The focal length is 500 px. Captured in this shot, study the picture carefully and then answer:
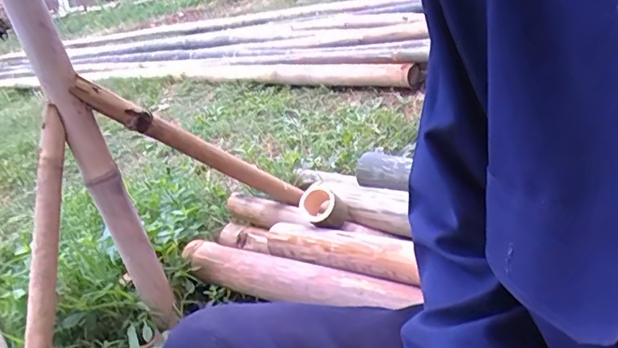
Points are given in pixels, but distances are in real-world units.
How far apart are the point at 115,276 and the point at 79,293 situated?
0.243 ft

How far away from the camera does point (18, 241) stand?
3.994 ft

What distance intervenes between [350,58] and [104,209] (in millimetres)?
1127

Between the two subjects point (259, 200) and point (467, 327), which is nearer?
point (467, 327)

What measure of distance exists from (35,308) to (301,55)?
1.404 meters

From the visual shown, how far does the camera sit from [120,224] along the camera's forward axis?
0.830m

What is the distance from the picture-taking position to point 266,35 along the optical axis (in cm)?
238.0

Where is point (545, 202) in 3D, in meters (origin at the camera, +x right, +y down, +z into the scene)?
(0.113, 0.014, 0.237)

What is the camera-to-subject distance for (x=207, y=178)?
1374 millimetres

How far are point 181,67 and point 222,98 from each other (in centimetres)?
42.8

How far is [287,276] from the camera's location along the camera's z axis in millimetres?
863

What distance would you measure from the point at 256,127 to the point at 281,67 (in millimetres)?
386

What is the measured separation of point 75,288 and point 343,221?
0.523 meters

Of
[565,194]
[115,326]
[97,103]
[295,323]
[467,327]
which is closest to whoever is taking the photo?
[565,194]

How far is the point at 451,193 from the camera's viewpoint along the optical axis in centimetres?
31.9

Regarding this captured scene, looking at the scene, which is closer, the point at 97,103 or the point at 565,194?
the point at 565,194

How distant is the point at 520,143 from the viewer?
0.244m

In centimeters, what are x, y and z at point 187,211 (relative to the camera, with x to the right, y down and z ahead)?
(-26.0, 8.0, 106.4)

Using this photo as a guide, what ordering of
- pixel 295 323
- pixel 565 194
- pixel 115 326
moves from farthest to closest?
pixel 115 326, pixel 295 323, pixel 565 194

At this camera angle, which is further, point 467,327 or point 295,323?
point 295,323

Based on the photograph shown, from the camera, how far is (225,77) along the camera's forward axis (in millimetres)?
1978

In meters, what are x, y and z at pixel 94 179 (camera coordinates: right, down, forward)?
(-0.345, 0.008, 0.797)

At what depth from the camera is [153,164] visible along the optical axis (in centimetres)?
148.8
